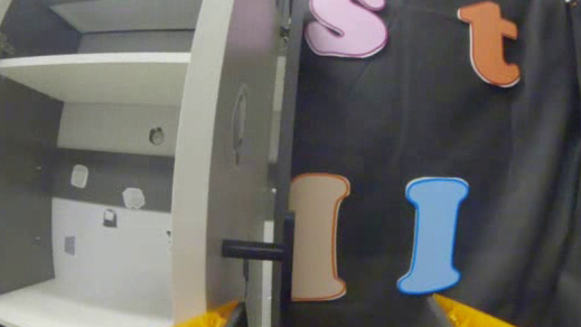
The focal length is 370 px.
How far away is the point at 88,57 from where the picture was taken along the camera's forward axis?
446 mm

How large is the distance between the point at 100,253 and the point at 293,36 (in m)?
0.643

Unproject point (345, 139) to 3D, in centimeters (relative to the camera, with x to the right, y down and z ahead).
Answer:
(13.1, -6.5, 84.4)

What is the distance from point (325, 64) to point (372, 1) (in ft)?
0.815

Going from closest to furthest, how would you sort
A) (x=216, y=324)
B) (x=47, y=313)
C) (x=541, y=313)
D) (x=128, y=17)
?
(x=216, y=324)
(x=47, y=313)
(x=128, y=17)
(x=541, y=313)

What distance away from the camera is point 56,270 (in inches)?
26.76

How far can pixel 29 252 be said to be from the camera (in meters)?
0.603

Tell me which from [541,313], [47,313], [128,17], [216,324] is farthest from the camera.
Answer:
[541,313]

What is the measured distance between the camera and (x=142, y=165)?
0.708 metres

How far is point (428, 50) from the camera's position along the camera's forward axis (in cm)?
83.5

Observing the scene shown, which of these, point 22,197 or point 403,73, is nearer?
point 22,197

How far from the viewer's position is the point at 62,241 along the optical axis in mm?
683

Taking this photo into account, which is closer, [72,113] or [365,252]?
[72,113]

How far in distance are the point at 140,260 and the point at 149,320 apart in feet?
0.486

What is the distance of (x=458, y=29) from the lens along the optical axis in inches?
32.81

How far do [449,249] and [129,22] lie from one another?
3.236ft

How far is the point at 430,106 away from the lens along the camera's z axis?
0.828 m

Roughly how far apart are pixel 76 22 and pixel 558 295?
1.491m

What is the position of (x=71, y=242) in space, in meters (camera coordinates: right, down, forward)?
(-0.501, 0.202, 0.684)

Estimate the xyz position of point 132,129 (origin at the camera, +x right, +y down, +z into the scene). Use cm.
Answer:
(-33.8, -8.0, 70.7)

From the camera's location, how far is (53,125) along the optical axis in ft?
2.210

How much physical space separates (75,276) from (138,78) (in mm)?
534

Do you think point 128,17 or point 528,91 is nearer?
point 128,17
